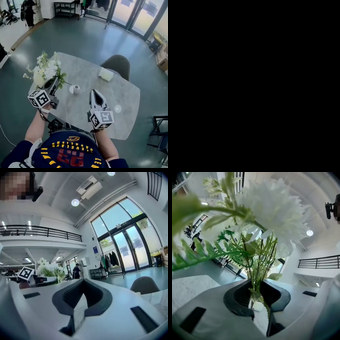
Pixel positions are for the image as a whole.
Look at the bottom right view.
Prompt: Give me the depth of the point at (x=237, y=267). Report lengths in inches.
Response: 123.9in

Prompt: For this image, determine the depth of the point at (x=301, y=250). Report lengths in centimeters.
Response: 408.0cm

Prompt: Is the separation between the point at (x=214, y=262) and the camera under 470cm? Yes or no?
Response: yes

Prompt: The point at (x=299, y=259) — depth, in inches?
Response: 152.8in

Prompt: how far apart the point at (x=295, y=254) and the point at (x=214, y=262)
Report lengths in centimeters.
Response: 614.8cm

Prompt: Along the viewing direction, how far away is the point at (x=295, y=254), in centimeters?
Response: 386.7cm

